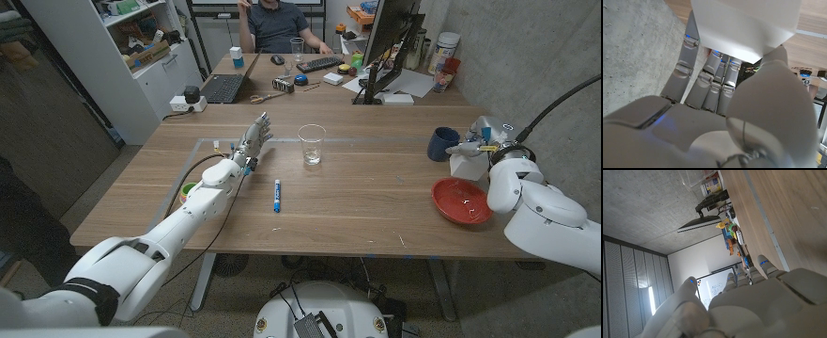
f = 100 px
When pixel (673,35) and pixel (822,92) are compared by distance to the camera, the closer is pixel (673,35).
When pixel (666,77) and pixel (804,75) are compared by distance to the camera, the closer is pixel (666,77).
When pixel (820,84) and pixel (636,49) are compared by distance to the camera, the closer is pixel (636,49).
From the lens, pixel (806,39) is about 35.3 centimeters away.
A string stretched from pixel (820,84) to pixel (673,35) would measure 148.0 centimeters.
